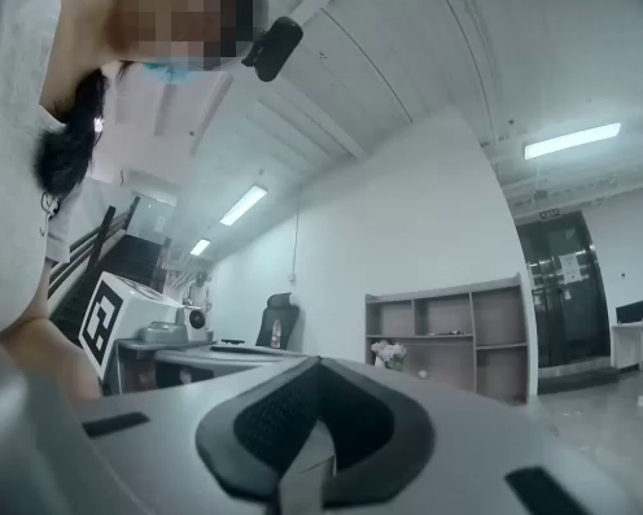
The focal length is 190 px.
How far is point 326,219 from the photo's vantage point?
2032 mm

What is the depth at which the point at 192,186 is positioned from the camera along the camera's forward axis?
2.382m

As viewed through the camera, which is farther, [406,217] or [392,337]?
[406,217]

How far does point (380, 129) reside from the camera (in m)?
1.724

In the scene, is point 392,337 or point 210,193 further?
point 210,193

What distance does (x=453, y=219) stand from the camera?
1114 mm

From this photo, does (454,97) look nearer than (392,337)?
No

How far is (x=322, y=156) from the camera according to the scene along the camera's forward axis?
2.142 metres

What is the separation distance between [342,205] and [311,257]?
0.615 m

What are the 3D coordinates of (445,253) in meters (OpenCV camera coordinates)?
(0.779, -0.029, 1.104)

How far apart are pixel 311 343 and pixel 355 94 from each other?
7.442 feet

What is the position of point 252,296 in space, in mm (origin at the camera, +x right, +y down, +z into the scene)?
(-1015, 562, 2754)

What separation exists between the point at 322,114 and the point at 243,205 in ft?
4.887

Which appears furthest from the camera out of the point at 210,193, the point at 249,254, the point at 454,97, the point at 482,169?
the point at 249,254

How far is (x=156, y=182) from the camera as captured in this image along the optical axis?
2351mm

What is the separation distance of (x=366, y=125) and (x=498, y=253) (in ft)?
5.350

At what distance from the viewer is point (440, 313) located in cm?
101.4

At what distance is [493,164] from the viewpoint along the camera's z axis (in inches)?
63.70

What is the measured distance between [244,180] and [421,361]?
2.774 m

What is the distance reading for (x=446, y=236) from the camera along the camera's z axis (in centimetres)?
112.2

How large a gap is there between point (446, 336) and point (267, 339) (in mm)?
1633

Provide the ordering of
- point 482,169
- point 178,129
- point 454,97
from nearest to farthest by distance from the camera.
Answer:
point 482,169 → point 454,97 → point 178,129

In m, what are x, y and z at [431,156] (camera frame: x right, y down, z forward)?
(0.860, -0.814, 1.336)
